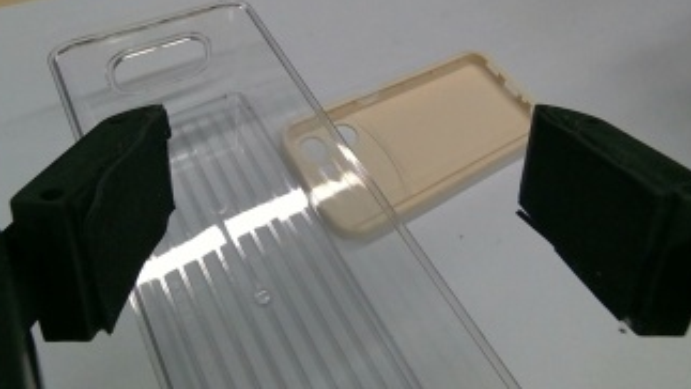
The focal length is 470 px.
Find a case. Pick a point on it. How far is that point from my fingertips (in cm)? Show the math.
Where the fingertips would meet: at (359, 140), depth: about 11.2 cm
Case: at (283, 304), depth: about 23.0 cm
Ahead = object depth - fingertip depth = 23.0 - 11.2 = 11.8 cm
Right of the fingertips: about -2.7 cm
Down from the fingertips: about 8.3 cm
Distance = sqrt(ahead^2 + right^2 + down^2) = sqrt(11.8^2 + (-2.7)^2 + 8.3^2) = 14.7 cm
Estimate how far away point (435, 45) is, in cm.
35.2
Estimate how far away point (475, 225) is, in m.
0.269
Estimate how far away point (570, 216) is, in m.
0.088
